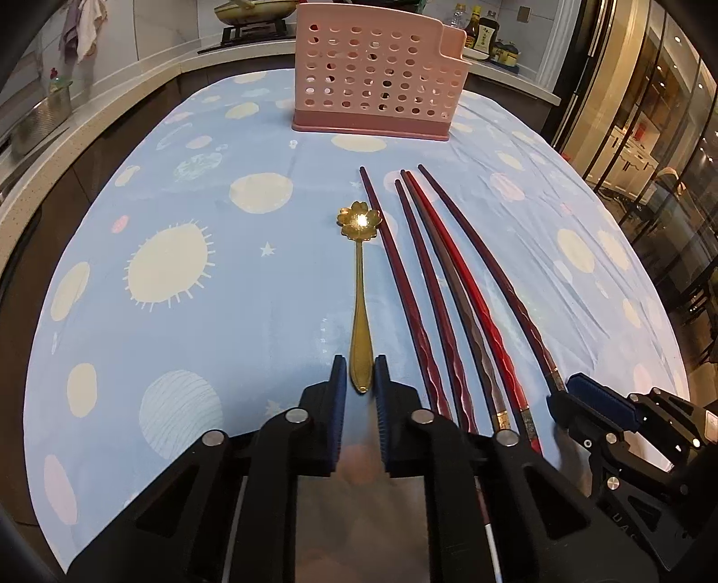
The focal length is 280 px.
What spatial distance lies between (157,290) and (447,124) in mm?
326

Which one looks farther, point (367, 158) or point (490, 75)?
point (490, 75)

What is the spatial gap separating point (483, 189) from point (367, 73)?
0.522 feet

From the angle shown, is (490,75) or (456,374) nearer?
(456,374)

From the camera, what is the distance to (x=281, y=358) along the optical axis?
0.409 ft

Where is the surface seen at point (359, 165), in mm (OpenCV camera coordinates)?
(0, -107, 219)

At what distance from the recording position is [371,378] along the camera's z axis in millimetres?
123

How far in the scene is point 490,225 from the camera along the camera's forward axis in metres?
0.20

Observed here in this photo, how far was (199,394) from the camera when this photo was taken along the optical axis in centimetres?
10.9

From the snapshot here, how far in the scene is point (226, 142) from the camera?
0.23 metres

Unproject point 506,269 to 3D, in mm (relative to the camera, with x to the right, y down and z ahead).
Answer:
(103, -15, 174)

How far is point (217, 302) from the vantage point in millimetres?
136

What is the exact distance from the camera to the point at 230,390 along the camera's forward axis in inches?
4.43

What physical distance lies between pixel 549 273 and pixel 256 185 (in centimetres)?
23.9

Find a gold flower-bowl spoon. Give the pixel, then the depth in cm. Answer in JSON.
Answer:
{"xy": [359, 287], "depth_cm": 15.2}

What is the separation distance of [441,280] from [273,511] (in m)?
0.15

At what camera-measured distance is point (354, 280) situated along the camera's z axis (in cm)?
15.4
